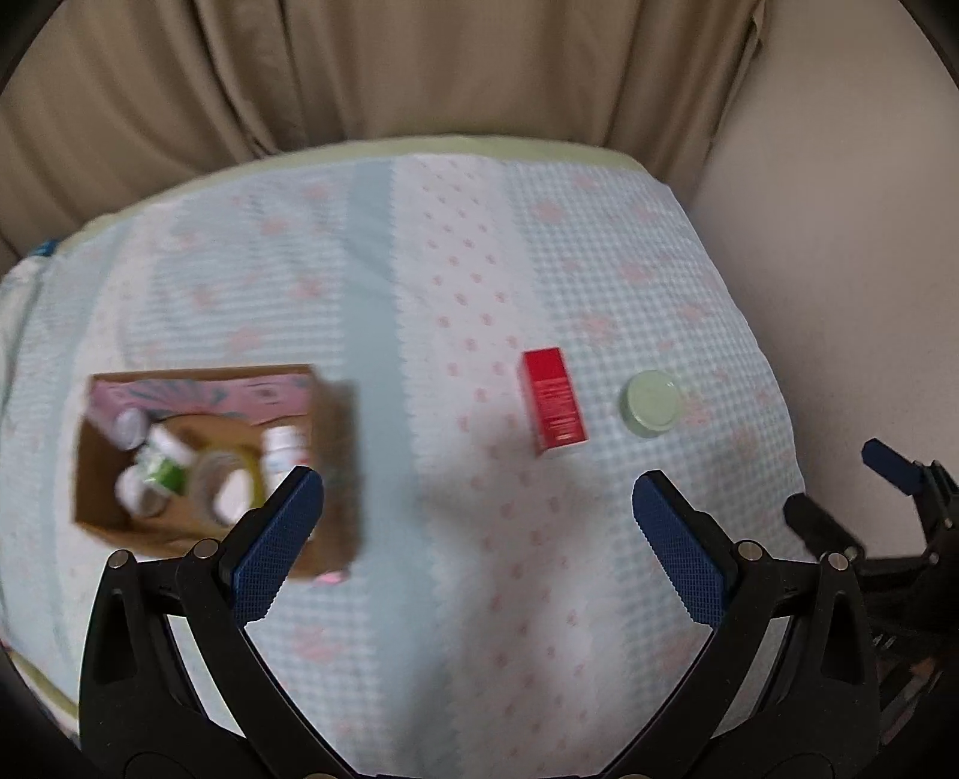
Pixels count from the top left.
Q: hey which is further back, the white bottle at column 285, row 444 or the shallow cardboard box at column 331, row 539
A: Out of the white bottle at column 285, row 444 and the shallow cardboard box at column 331, row 539, the one further from the camera is the white bottle.
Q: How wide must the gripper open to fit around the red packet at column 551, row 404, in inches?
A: Measured across, the red packet at column 551, row 404 comes to 1.9in.
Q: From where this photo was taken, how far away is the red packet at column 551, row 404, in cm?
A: The camera is separated from the red packet at column 551, row 404 by 34.7cm.
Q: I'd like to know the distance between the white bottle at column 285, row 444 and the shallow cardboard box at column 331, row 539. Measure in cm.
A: The actual distance between the white bottle at column 285, row 444 and the shallow cardboard box at column 331, row 539 is close to 9.9cm.
